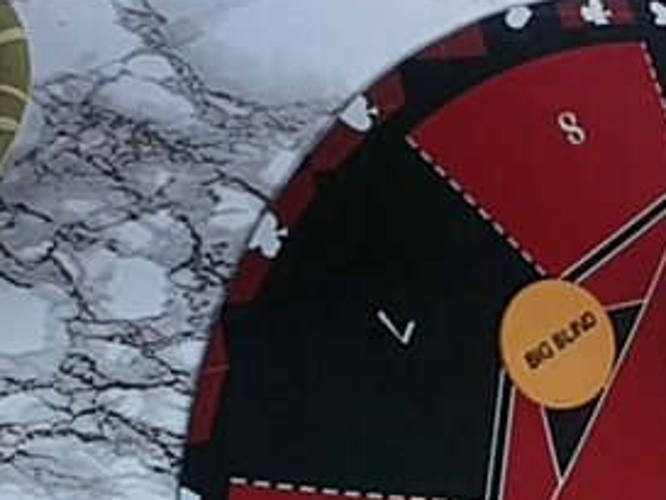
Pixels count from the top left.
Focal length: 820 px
Estimate how far from the lens the spot at (574, 328) is.
Options: 29.9 cm | 13.9 cm | 6.5 cm | 3.0 cm

29.9 cm

What is the direct line distance between the spot at (584, 18) and the spot at (308, 264)?
Options: 8.6 cm | 4.3 cm | 17.6 cm

17.6 cm

Tell me the distance from the viewpoint to the spot at (433, 489).
Options: 53.8 cm | 27.2 cm | 13.7 cm | 6.9 cm

27.2 cm

